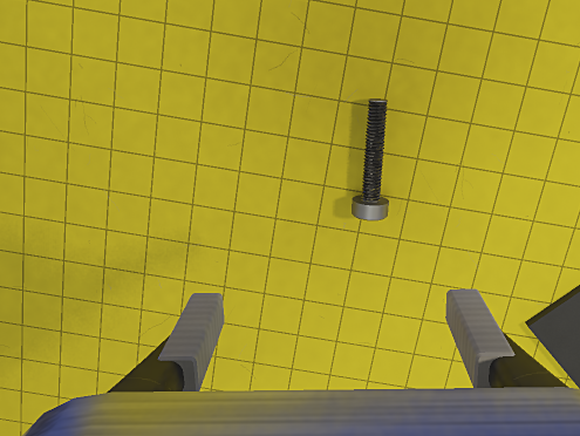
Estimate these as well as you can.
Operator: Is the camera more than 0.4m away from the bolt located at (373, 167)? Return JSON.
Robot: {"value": false}
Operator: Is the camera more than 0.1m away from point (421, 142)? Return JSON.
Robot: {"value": true}
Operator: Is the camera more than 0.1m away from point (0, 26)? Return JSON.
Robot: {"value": true}
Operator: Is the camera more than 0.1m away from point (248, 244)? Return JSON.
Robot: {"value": true}
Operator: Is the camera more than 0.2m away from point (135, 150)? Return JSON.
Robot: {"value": true}
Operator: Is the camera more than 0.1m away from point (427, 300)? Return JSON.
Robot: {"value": true}
